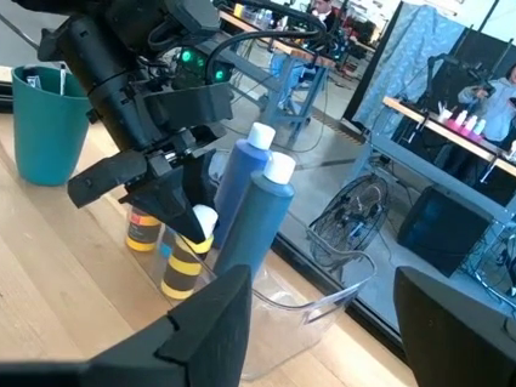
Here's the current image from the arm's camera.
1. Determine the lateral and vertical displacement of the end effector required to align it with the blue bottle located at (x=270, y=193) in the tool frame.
Left 1.2in, down 2.4in.
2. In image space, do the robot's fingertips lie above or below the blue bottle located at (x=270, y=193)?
Below.
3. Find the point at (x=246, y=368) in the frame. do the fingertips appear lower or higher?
Higher.
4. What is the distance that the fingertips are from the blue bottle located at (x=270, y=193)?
11.0in.
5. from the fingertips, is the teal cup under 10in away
No.
